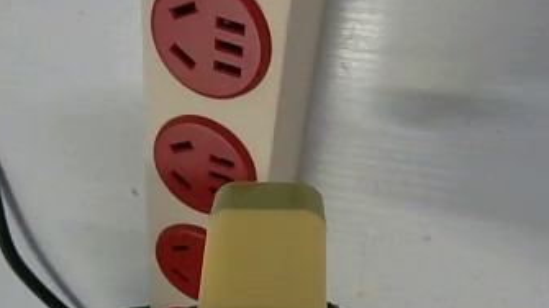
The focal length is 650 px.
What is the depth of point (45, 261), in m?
0.328
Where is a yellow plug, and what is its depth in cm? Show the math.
Location: (261, 303)
Edges: (199, 307), (325, 307)
Apparent size = 325 - 199 = 126 px
Actual size ≈ 2.5 cm
Depth = focal length * actual size / apparent size = 650 * 2.5 / 126 = 12.9 cm
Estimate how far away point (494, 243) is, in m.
0.218
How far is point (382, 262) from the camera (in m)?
0.242
